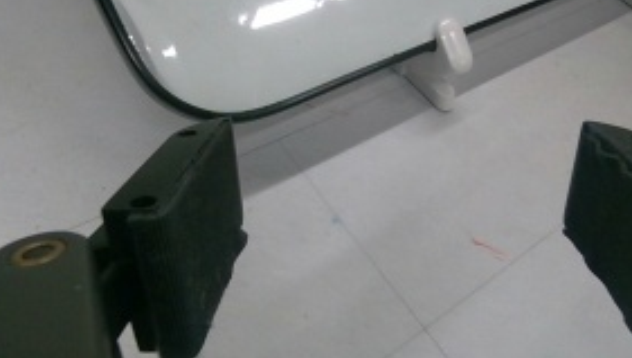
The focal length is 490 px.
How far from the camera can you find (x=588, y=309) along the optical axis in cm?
16.4

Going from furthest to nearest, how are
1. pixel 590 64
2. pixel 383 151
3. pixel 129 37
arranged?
pixel 590 64 > pixel 383 151 > pixel 129 37

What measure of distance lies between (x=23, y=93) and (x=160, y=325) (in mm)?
157

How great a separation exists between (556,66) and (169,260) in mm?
230

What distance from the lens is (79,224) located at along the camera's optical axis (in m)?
0.171

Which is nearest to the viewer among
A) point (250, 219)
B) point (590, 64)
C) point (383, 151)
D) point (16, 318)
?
point (16, 318)

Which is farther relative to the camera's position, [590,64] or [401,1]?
[590,64]

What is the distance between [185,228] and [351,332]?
8.9 cm

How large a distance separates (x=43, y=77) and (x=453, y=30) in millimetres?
163

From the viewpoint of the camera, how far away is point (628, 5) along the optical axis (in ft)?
0.922

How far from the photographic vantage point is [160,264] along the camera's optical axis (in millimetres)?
79

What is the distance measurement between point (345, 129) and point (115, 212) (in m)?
0.135

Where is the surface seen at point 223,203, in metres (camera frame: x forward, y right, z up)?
(0.103, -0.018, -0.005)

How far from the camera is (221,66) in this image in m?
0.159

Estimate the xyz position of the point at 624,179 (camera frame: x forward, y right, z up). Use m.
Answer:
(0.084, 0.057, 0.000)

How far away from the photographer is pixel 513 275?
0.170 metres

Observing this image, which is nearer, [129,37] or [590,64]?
[129,37]

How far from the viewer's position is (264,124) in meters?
0.202

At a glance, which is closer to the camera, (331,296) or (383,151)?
(331,296)

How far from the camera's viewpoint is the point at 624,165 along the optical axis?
84 mm

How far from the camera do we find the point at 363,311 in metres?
0.159

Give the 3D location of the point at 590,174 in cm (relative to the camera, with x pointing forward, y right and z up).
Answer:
(9.4, 5.6, 0.1)

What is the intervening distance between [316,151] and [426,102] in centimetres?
5.9
